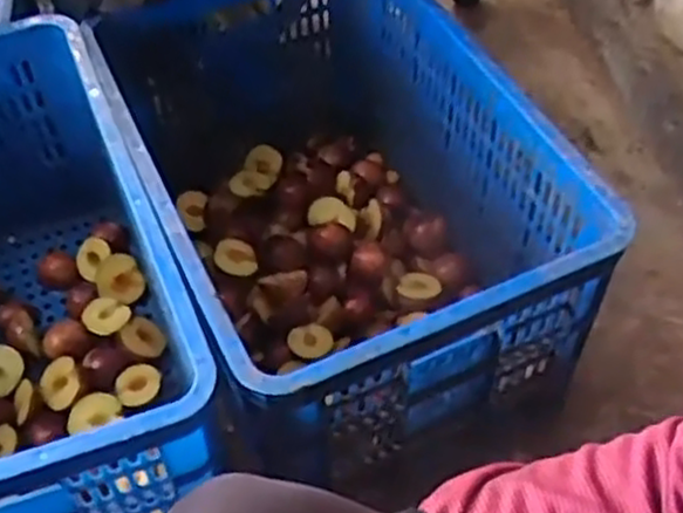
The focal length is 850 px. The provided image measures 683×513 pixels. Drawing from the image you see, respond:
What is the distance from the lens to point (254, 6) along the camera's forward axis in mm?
1067

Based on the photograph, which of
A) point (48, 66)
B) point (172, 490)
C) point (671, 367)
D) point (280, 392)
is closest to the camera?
point (280, 392)

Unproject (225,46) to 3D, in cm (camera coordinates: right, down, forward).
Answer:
(-15.0, -27.0, 110.5)

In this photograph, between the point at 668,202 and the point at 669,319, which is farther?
the point at 668,202

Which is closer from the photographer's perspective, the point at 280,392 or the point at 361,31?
the point at 280,392

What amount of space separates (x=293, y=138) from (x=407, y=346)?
61.7 cm

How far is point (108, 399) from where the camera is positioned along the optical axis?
3.088 ft

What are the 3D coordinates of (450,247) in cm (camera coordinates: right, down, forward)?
(13.8, -1.0, 108.1)

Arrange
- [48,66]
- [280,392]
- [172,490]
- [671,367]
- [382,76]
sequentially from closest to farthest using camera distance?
[280,392], [172,490], [48,66], [671,367], [382,76]

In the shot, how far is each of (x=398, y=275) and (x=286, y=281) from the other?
14.8 centimetres

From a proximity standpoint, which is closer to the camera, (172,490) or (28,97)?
(172,490)

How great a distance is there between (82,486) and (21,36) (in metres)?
0.511

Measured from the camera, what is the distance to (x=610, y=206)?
2.458 feet

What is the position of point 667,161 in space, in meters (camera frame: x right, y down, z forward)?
(0.444, -0.129, 1.176)

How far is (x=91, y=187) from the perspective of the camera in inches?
44.41

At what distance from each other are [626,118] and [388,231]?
0.415 meters

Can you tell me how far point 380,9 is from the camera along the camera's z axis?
108.2cm

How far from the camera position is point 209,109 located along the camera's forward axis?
1.164 meters

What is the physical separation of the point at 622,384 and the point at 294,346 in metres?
0.416

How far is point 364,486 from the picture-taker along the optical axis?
947 millimetres

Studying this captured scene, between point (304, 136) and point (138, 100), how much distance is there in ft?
0.802

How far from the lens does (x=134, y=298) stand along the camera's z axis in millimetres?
1064

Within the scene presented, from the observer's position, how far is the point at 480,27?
4.693 feet
